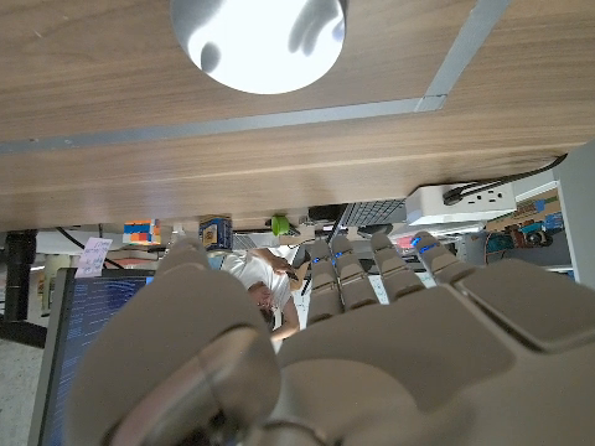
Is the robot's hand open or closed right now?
Open, fingers extended
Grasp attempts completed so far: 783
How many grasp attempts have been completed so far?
783 grasp attempts
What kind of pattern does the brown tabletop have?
Wood grain
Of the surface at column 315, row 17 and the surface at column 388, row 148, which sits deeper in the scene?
The surface at column 388, row 148.
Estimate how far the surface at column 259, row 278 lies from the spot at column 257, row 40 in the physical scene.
Roughly 1708mm.
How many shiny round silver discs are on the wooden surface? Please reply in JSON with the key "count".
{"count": 1}
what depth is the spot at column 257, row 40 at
Roughly 139mm.
